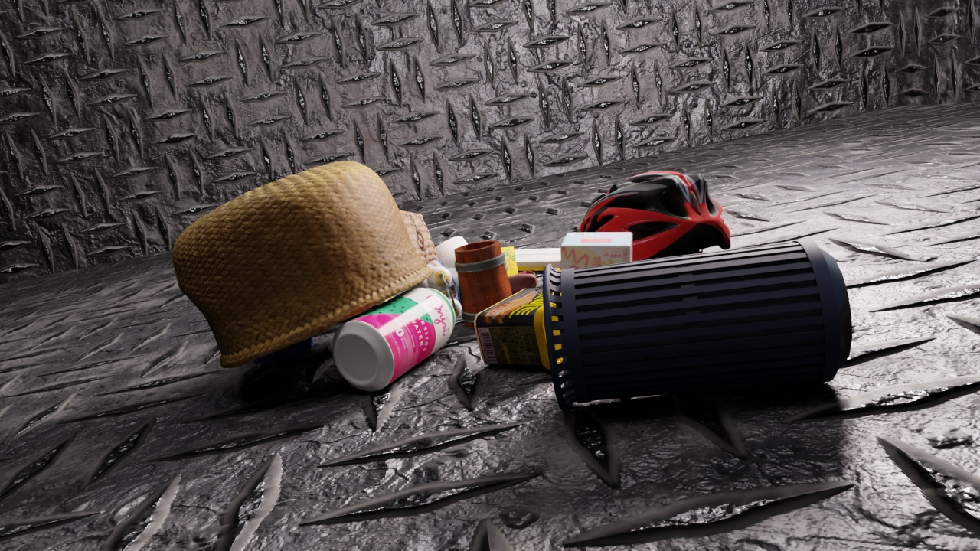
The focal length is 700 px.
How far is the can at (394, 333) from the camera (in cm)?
87.6
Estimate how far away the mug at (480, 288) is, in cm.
103.0
